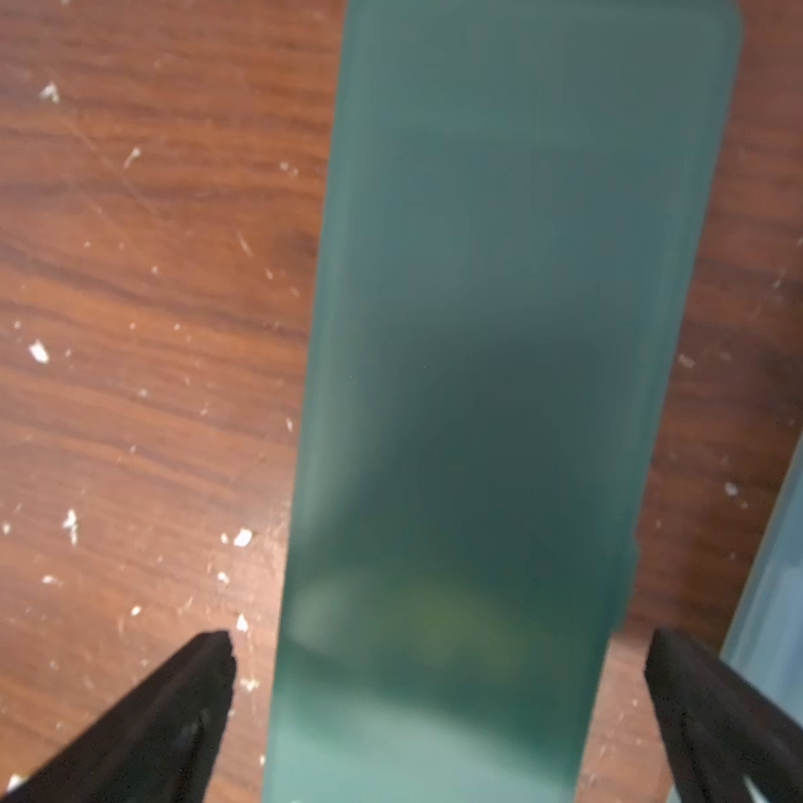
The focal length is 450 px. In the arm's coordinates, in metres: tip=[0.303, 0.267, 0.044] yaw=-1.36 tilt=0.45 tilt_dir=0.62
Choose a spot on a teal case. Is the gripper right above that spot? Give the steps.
Teal case: at (529, 121)
Going straight down, the gripper lands at: (423, 651)
Gap right in the picture ≈ 0.021 m
Gap up in the picture ≈ 0.103 m
Picture right, in the arm's axes = (cos(yaw), sin(yaw)) = (cos(-1.36), sin(-1.36)) = (0.209, -0.978)
Picture up, in the arm's axes = (-sin(yaw), cos(yaw)) = (0.978, 0.209)
Move = gap right * picture right + gap up * picture up = 0.021 * (0.209, -0.978) + 0.103 * (0.978, 0.209) = (0.105, 0.001) m
New position = tip + move = (0.303, 0.267) + (0.105, 0.001) = (0.408, 0.268) m
Length of the move = sqrt(0.105^2 + 0.001^2) = 0.105 m
Lined up (within 0.02 m)? 0.105 >= 0.02, so no
